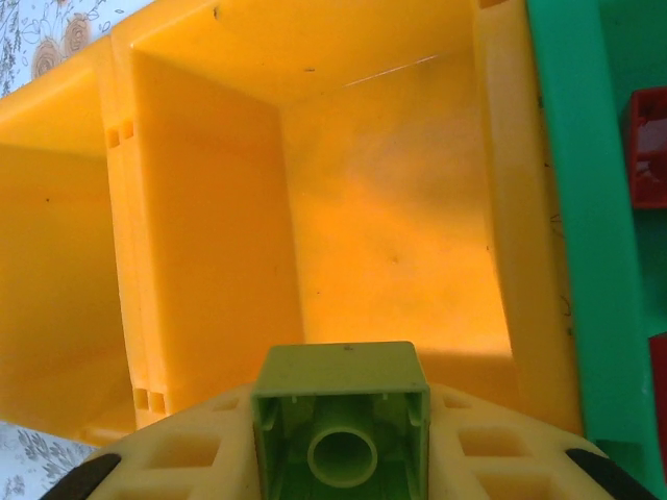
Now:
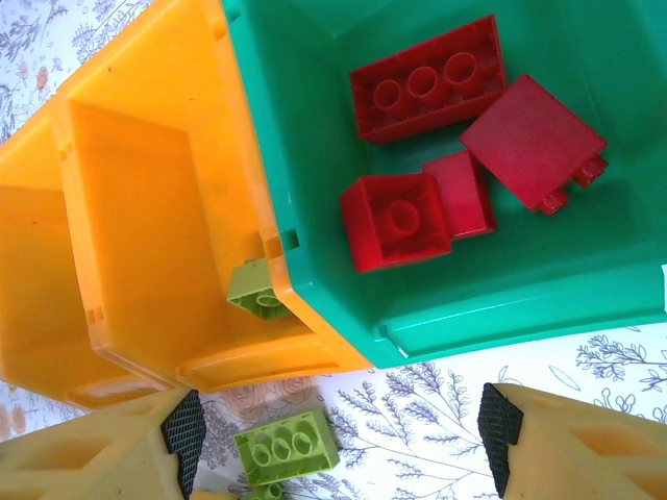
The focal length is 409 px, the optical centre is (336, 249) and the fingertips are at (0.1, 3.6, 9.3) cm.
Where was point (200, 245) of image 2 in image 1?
[286, 277]
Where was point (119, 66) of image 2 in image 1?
[232, 8]
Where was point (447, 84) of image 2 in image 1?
out of view
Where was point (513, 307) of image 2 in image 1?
out of view
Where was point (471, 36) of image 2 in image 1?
out of view
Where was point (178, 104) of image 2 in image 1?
[287, 73]
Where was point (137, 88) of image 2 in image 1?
[242, 42]
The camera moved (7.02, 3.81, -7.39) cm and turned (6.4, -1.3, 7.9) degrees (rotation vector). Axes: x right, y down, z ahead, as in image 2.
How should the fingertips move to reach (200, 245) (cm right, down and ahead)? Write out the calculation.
Same point in image 1: (286, 277)
Lens distortion: small
Without the rotation = (286, 277) rotated by (-6.4, 1.3, -7.9) degrees = (302, 329)
Parallax in x = 302 - 200 = 102 px
Pixels from centre = 302 - 336 = -34 px
Depth = (focal length * move right - pixels from centre * move ahead) / parallax = (409 * 7.02 - (-34) * (-7.39)) / 102 = (2871.18 - 251.26) / 102 = 2619.92 / 102 = 25.7 cm
Right of the camera = (x - centre x) * depth / focal length = (200 - 336) * 25.7 / 409 = -8.5 cm
Down from the camera = (y - centre y) * depth / focal length = (245 - 249) * 25.7 / 409 = -0.3 cm
From the fingertips = (right, down, depth) - fingertips = (-8.5, -0.3, 25.7) - (0.1, 3.6, 9.3) = (-8.6, -3.9, 16.4) cm
Would the fingertips close on that exact spot? no
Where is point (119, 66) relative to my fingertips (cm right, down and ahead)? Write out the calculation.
Same point in image 1: (232, 8)
Lens distortion: small
Without the rotation = (232, 8) rotated by (-6.4, 1.3, -7.9) degrees = (220, 82)
Parallax in x = 220 - 119 = 101 px
Pixels from centre = 220 - 336 = -116 px
Depth = (focal length * move right - pixels from centre * move ahead) / parallax = (409 * 7.02 - (-116) * (-7.39)) / 101 = (2871.18 - 857.24) / 101 = 2013.94 / 101 = 19.9 cm
Right of the camera ≈ -10.7 cm
Down from the camera ≈ -9.1 cm
From the fingertips = (right, down, depth) - fingertips = (-10.7, -9.1, 19.9) - (0.1, 3.6, 9.3) = (-10.8, -12.7, 10.6) cm
Would the fingertips close on that exact spot? no
